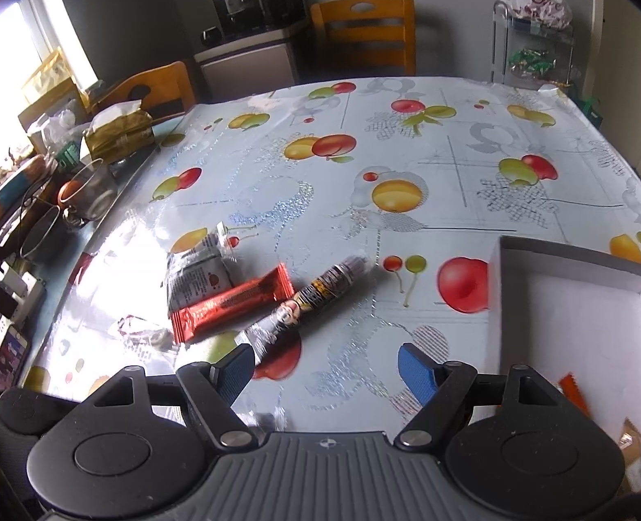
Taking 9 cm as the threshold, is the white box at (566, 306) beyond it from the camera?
Yes
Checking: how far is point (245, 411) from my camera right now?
About 20.7 cm
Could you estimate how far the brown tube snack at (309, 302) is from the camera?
About 23.7 cm
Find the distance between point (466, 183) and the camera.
About 30.5 cm
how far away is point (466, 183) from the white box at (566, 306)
About 17.4 cm
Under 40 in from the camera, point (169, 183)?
Yes
